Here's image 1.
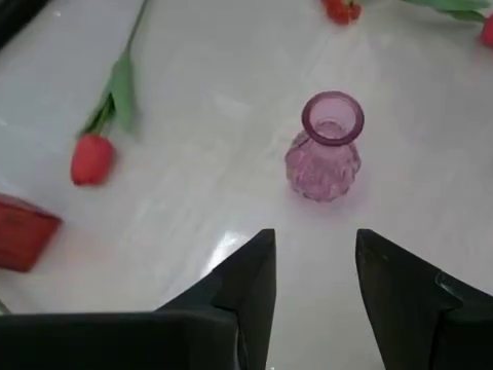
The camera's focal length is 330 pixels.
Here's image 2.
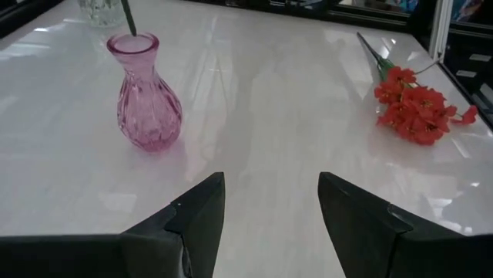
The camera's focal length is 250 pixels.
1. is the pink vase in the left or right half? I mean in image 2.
left
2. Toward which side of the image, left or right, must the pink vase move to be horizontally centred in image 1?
left
